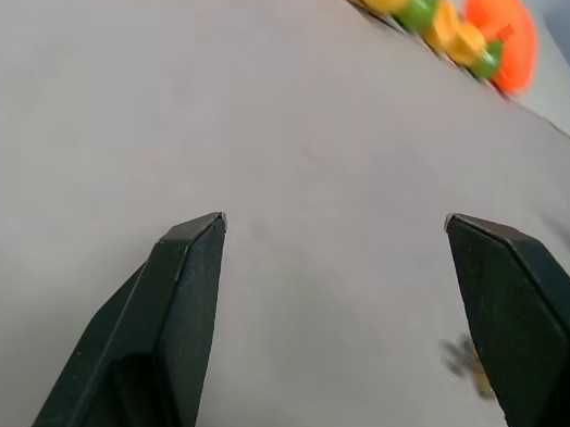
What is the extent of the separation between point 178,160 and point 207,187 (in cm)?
1.3

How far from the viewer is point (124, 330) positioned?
0.209ft

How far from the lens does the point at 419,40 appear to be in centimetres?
31.9

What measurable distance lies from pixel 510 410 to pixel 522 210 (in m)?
0.242

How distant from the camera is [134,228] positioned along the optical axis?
117mm

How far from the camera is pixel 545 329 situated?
63mm

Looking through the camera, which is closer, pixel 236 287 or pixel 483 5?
pixel 236 287

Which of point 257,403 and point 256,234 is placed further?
point 256,234

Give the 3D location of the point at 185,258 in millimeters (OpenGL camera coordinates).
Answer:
(-17, -8, -74)

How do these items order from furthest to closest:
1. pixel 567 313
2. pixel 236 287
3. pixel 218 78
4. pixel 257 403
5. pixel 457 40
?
pixel 457 40, pixel 218 78, pixel 236 287, pixel 257 403, pixel 567 313

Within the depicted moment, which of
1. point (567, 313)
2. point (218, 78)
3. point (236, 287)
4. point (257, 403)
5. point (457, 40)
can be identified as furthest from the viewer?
point (457, 40)

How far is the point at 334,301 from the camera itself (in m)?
0.136

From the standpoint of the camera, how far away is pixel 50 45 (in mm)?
134

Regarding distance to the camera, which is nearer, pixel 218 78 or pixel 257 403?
pixel 257 403

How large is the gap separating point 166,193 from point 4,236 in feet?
0.141

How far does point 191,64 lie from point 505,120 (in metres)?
0.306

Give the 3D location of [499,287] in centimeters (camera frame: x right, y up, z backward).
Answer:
(3.9, -1.3, -7.6)

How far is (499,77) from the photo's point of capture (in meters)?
0.369

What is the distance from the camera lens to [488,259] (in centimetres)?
8.1

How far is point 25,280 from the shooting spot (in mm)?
96

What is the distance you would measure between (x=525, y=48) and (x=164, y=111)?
1.216ft

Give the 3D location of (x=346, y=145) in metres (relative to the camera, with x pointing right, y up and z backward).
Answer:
(0.028, 0.032, -0.194)

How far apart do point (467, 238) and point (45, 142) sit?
0.111m
